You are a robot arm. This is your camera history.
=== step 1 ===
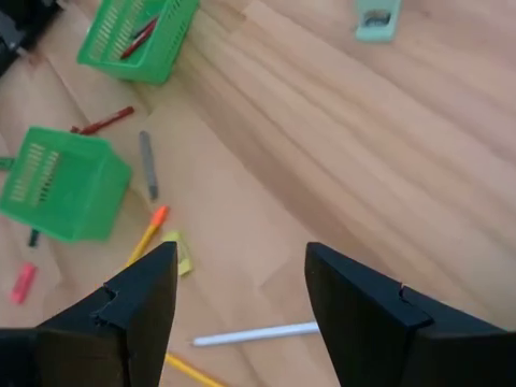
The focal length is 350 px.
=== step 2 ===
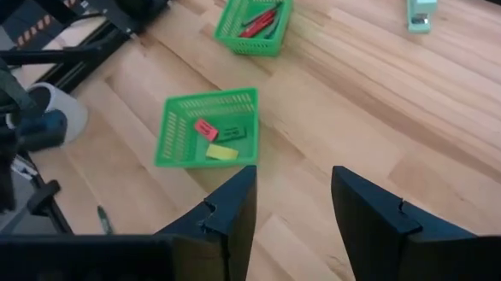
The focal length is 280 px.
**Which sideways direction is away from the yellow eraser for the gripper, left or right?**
Right.

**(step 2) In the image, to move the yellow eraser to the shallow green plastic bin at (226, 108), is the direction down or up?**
Up.

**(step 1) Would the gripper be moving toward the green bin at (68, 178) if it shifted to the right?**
No.

